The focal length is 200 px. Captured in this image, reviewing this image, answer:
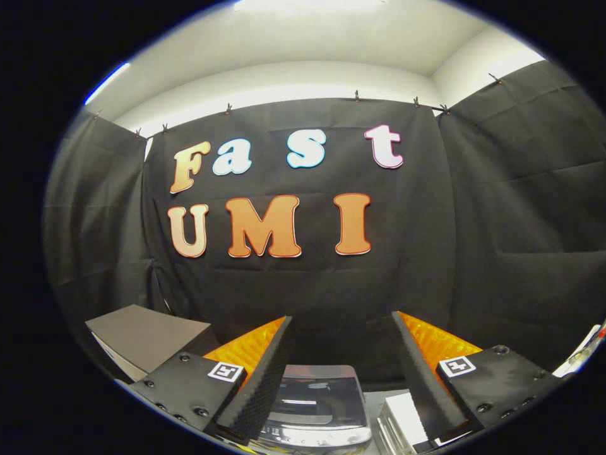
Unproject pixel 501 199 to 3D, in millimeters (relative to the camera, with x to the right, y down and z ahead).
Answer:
(923, -167, 603)

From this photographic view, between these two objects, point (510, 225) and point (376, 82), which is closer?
point (510, 225)

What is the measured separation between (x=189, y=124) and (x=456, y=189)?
1.76 metres

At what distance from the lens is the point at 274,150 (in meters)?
1.00

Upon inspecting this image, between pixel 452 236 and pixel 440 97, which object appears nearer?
pixel 452 236

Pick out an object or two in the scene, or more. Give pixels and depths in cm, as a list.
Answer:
- black cloth wall (323,278): 96.1 cm

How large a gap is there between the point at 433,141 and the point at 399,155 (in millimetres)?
287

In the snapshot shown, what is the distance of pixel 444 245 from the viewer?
870 mm

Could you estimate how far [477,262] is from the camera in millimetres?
726

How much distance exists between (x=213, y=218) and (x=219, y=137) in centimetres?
55.4

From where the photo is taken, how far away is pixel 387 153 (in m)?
0.94

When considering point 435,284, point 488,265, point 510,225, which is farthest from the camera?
point 435,284

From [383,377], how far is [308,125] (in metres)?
1.82

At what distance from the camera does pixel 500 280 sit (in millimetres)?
579

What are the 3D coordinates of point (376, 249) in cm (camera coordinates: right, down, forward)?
(35.0, 12.4, 92.8)

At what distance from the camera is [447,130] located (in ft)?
2.90

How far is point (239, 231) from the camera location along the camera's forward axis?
1.01 m

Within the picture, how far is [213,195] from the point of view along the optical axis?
1.02 metres
